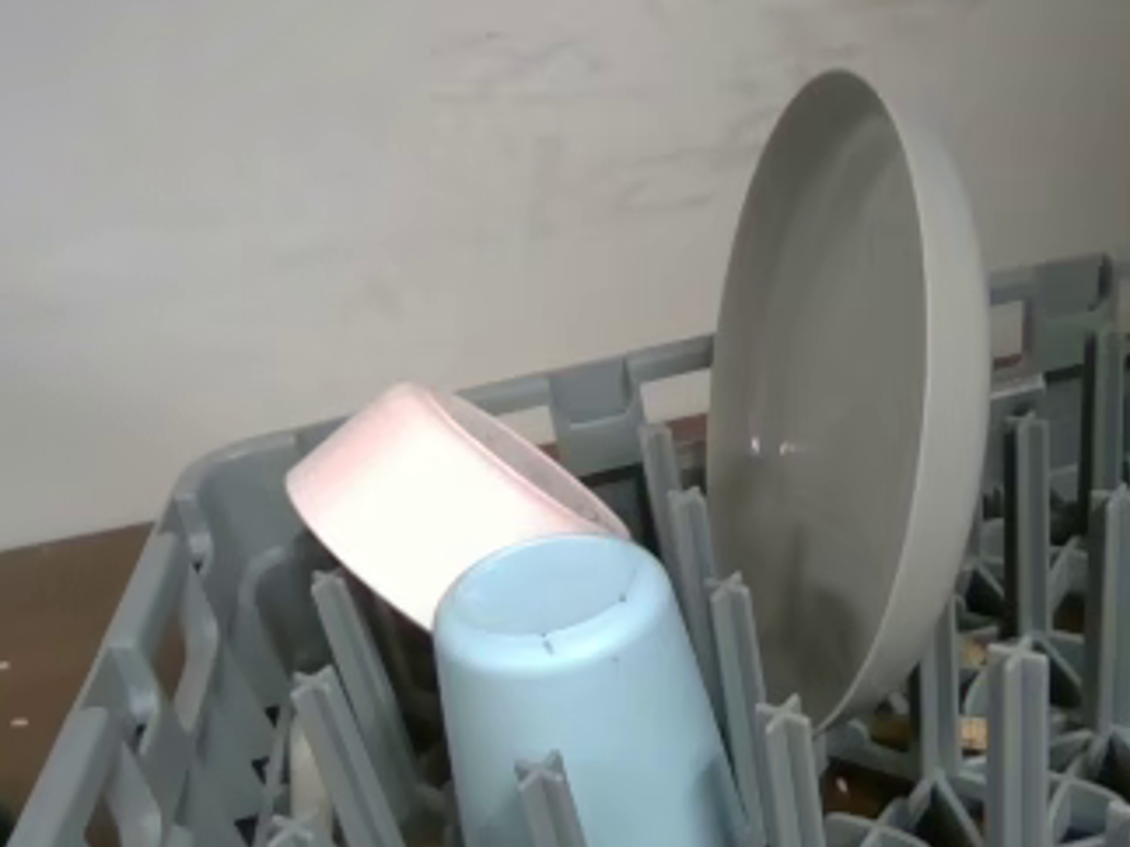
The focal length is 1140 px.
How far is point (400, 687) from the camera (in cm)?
38.2
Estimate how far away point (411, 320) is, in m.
0.595
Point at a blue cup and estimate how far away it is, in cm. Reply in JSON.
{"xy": [565, 649], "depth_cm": 25.2}
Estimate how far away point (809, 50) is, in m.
0.548
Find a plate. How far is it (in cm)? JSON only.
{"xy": [851, 327], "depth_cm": 32.7}
